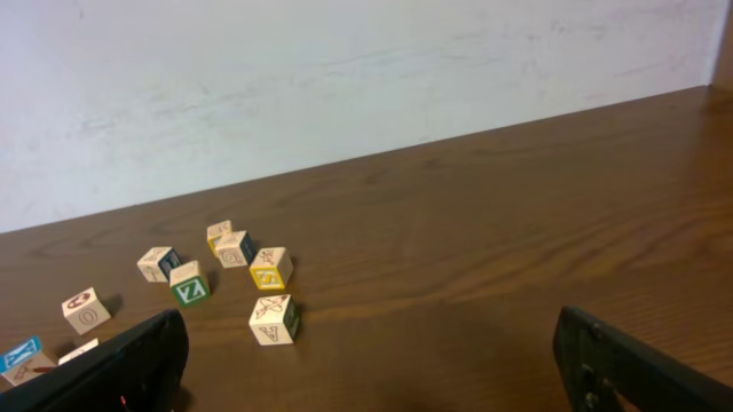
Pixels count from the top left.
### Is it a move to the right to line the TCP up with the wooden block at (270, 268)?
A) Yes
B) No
B) No

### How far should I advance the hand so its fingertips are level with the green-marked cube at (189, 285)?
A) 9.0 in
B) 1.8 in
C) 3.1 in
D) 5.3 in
A) 9.0 in

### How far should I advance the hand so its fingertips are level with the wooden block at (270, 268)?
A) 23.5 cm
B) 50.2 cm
A) 23.5 cm

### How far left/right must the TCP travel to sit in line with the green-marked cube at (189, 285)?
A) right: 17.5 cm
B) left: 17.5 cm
B) left: 17.5 cm

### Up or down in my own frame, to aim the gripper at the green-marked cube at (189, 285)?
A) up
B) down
B) down

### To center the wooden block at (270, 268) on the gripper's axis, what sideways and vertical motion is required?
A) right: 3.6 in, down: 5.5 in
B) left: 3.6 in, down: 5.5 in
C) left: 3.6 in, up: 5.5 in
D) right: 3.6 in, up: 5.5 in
B) left: 3.6 in, down: 5.5 in

